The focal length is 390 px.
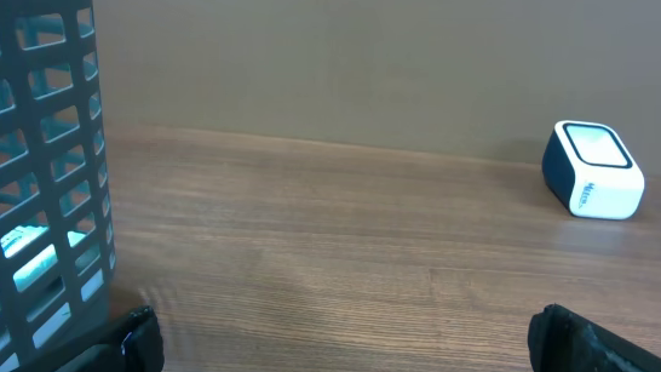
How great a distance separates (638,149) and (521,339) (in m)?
0.467

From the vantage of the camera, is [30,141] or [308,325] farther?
[308,325]

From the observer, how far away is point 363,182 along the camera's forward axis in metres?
0.523

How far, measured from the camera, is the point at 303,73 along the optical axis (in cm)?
58.6

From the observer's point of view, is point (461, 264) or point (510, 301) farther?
point (461, 264)

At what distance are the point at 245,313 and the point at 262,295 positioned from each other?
2.3cm

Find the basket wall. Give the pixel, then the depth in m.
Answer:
[30,164], 0.196 m

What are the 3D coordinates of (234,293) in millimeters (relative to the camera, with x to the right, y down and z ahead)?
(-82, 92, 341)

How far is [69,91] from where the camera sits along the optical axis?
21.4 cm

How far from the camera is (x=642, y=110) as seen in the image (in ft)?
1.827

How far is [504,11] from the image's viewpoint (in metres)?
0.514

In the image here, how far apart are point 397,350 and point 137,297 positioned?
0.709 feet

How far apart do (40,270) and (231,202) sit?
0.817 ft

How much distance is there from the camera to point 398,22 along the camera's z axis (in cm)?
53.7

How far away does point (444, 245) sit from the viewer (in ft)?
1.358

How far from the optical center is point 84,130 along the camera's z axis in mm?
233

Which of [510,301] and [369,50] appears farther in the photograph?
[369,50]

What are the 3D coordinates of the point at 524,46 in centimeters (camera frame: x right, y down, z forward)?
(27.2, -19.5, 53.3)
